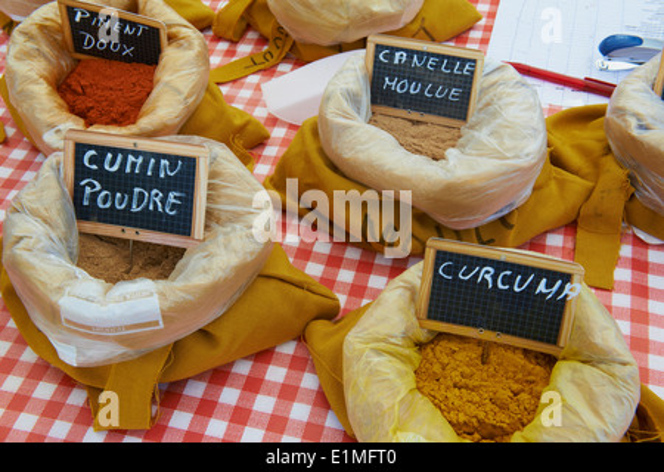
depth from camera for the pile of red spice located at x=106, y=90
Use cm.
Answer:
121.7 cm
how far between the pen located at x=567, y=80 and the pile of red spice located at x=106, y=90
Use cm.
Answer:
56.1 cm
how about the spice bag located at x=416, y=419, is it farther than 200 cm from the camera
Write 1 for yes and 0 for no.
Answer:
0
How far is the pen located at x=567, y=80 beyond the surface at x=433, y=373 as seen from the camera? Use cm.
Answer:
34.0 cm
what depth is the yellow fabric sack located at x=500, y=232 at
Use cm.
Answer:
113.6 cm
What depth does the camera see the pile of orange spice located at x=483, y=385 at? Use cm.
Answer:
97.1 cm
